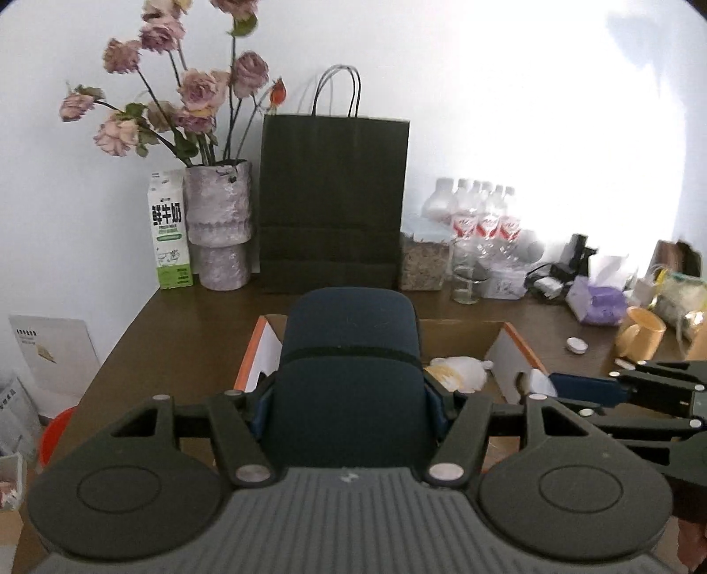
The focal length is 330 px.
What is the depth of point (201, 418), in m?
0.09
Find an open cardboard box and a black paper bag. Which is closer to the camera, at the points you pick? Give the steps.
Open cardboard box: at (508, 349), depth ≈ 40.5 cm
Black paper bag: at (334, 199), depth ≈ 56.2 cm
Depths: 40.5 < 56.2
Closer to the camera: open cardboard box
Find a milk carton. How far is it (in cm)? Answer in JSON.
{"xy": [170, 230], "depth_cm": 56.3}
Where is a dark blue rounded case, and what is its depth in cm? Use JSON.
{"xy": [349, 353], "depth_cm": 13.2}
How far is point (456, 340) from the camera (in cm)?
43.9
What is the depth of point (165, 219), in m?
0.55
